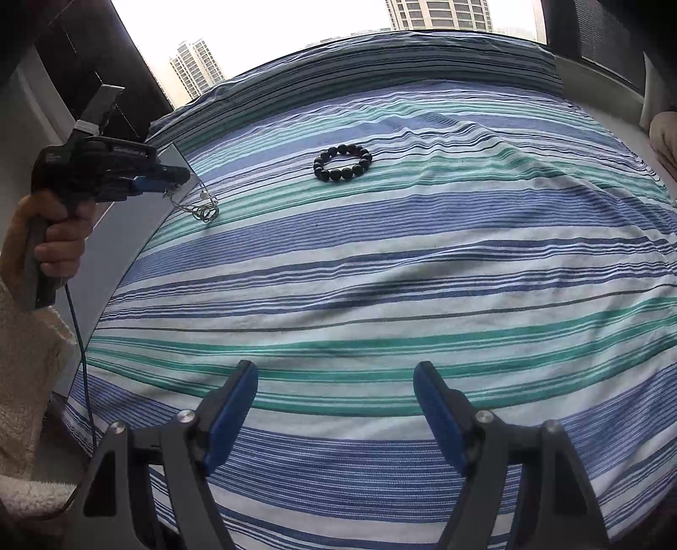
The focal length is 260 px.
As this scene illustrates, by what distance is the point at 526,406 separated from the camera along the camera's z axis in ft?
0.360

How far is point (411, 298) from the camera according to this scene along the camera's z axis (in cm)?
17.1

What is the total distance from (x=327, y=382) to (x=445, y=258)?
12.0 cm

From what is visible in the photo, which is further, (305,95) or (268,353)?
(305,95)

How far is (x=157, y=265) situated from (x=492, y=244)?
0.392 metres

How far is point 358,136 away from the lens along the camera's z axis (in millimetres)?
319

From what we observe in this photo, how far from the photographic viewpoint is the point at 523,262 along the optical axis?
0.511ft

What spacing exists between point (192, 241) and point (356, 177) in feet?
0.718

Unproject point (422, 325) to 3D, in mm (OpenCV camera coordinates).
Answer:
(56, 22, 159)

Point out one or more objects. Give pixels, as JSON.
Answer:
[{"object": "black bead bracelet", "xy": [343, 163]}]

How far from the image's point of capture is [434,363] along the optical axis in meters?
0.144

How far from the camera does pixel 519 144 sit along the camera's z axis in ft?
0.744

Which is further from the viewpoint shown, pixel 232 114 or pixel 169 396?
pixel 232 114

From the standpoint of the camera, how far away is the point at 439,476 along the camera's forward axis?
4.23 inches

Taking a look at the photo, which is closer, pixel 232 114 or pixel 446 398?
pixel 446 398

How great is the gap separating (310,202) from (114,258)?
0.336 m

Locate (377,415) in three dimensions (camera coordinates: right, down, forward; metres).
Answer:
(0.025, 0.072, 0.138)

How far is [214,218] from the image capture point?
1.011 ft
